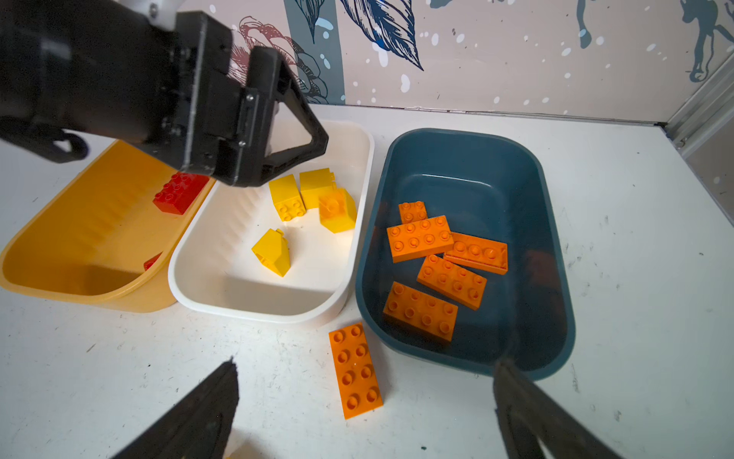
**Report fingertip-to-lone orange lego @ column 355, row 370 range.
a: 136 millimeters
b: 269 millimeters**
a

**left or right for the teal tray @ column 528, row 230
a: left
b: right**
b

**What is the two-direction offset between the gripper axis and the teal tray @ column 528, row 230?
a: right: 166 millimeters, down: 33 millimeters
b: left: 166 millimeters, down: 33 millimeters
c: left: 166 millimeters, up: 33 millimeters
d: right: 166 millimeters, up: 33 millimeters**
a

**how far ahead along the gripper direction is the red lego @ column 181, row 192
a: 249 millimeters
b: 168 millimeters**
a

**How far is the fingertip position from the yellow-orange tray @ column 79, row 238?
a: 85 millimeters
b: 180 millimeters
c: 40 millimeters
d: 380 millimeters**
d

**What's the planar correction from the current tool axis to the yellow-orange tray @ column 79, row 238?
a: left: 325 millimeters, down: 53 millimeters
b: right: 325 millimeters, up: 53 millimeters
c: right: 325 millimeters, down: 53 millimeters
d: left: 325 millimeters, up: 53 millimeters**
a

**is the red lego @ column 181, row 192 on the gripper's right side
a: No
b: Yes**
a

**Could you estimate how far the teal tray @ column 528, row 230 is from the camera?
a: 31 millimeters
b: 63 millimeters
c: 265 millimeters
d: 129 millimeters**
c

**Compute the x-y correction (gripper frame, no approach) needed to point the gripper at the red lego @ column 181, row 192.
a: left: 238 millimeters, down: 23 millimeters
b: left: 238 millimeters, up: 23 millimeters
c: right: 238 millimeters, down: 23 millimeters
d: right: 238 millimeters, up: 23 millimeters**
a

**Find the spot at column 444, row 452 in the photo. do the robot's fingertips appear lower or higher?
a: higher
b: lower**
a

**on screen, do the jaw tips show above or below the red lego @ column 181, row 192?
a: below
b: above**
a

